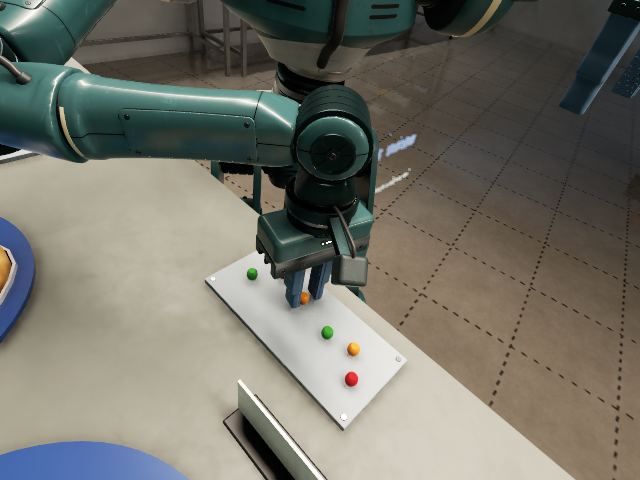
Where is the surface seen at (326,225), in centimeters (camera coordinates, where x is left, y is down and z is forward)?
(-0.6, -1.3, 32.6)

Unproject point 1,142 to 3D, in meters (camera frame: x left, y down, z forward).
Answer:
(0.256, -0.078, 0.293)

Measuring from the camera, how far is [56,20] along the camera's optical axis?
32.6 cm

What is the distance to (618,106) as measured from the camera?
13.362ft

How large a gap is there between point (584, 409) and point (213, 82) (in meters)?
3.126

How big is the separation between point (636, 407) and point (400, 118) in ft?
7.741

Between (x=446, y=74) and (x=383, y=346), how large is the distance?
429.9 centimetres

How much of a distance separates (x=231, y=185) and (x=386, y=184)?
93.2 cm

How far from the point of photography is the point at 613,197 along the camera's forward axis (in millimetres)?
2551

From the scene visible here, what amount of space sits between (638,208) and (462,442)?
2966 millimetres

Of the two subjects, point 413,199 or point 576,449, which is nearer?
point 576,449

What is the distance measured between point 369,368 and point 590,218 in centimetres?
254.4

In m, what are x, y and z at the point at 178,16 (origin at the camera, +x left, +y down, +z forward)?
(1.232, -1.946, 3.181)

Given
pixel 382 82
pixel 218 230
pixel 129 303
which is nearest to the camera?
pixel 129 303

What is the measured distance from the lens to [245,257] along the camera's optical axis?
49.2cm

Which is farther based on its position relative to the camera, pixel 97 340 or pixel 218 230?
pixel 218 230

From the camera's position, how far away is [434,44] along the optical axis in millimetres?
4887

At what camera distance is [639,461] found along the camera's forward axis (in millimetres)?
1243

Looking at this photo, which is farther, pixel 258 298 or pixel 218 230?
pixel 218 230

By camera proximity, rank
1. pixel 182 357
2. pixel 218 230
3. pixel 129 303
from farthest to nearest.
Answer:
pixel 218 230, pixel 129 303, pixel 182 357

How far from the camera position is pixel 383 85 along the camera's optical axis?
349.7cm

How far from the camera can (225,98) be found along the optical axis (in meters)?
0.273

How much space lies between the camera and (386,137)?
107.04 inches
